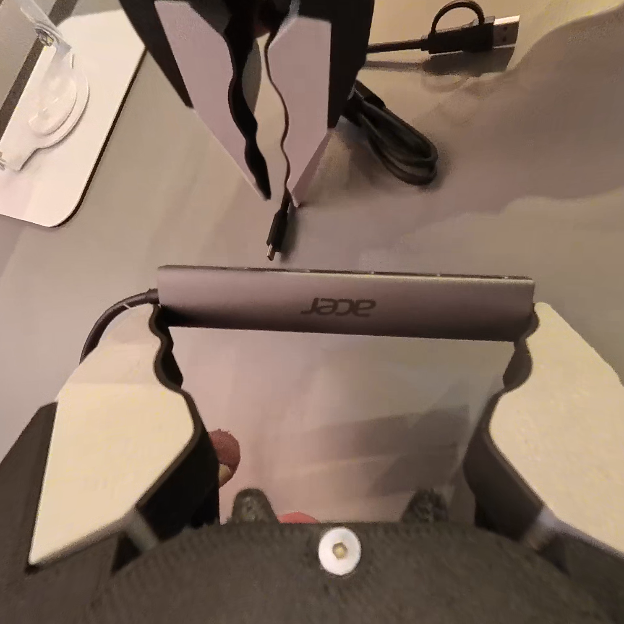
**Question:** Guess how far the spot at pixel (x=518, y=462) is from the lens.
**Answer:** ~6.1 centimeters

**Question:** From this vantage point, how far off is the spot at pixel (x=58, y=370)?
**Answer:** ~27.9 centimeters

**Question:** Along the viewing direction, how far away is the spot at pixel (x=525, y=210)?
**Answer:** ~16.0 centimeters

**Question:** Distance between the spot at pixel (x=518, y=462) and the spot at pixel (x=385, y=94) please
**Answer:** ~22.3 centimeters

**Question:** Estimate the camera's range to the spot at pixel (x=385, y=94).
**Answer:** ~21.0 centimeters

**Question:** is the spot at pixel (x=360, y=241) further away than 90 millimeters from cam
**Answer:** yes

